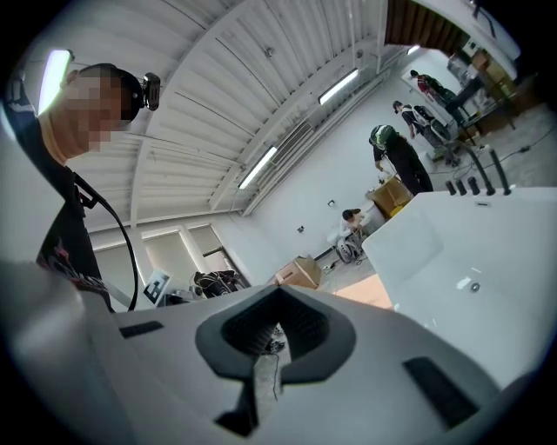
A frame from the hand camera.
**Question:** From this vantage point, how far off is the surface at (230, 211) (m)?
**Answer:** ~3.48 m

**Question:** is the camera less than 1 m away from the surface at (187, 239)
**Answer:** no

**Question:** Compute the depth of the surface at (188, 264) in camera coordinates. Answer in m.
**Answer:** ~1.99 m

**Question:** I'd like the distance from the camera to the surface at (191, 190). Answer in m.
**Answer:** ~2.17 m

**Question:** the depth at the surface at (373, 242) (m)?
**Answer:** ~0.98 m

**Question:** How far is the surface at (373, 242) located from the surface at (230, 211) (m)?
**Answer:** ~3.31 m

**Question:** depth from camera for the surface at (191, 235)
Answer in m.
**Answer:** ~2.26 m

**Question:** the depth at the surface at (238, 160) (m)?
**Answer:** ~2.28 m

